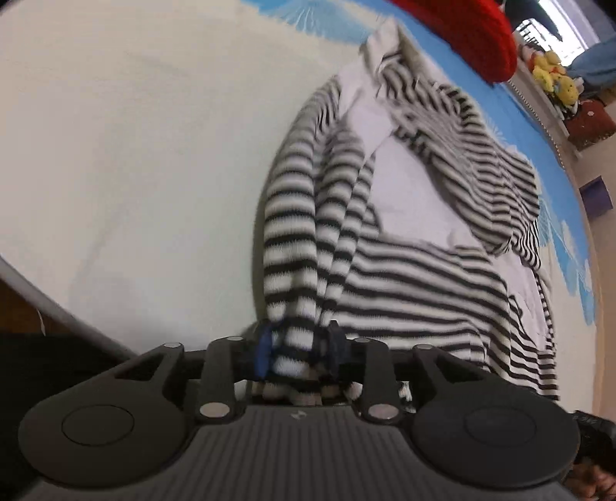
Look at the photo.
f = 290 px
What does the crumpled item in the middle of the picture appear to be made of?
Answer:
It appears to be made of soft fabric.
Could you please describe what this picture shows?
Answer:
A crumpled black-and-white striped cloth lies on a pale surface with blue areas, with a black gripper in the foreground and a red object and a yellow toy in the background.
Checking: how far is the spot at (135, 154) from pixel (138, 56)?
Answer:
13.3 centimetres or so.
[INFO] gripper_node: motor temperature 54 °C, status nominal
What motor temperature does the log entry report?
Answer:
54 °C
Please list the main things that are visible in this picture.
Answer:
Striped cloth, pale surface, black gripper, red object, yellow toy
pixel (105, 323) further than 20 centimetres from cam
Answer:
no
